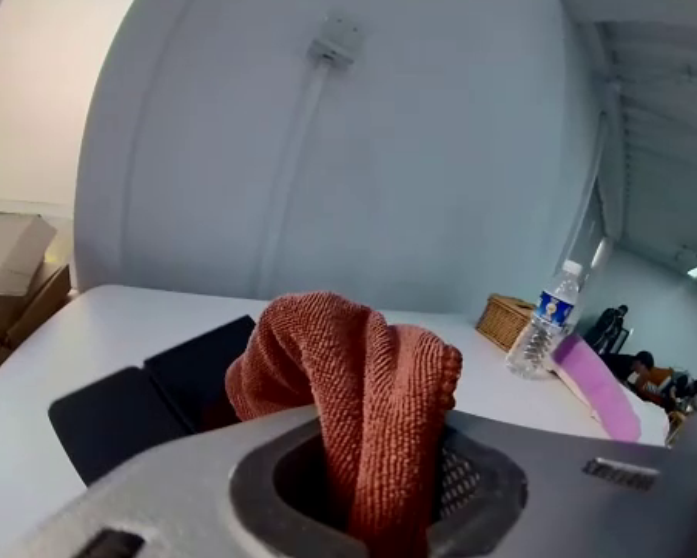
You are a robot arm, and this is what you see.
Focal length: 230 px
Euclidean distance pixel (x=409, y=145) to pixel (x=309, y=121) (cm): 23.0
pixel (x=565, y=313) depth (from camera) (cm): 29.6
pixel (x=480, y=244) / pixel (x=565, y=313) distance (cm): 43.8
